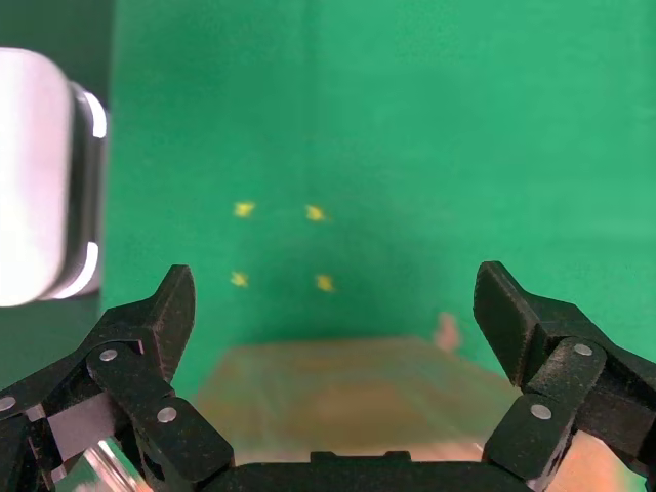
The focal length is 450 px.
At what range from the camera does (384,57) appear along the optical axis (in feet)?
1.464

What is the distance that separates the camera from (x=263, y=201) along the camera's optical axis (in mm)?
441

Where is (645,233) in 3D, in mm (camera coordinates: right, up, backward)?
(303, 12, -439)

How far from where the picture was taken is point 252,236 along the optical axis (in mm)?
440

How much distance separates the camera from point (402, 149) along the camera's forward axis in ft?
1.456

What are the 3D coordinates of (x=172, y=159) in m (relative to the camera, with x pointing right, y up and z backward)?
(-0.156, 0.087, -0.441)

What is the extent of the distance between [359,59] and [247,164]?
0.152 metres

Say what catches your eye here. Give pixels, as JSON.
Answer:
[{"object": "blurred box", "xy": [352, 399]}]

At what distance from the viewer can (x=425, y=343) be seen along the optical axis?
431 millimetres

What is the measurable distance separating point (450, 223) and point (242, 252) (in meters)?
0.205

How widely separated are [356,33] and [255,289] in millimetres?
273

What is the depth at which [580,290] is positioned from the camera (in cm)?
43.8

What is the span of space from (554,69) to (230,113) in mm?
321

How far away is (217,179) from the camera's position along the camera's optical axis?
17.37 inches

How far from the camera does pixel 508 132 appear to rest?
44.4 centimetres
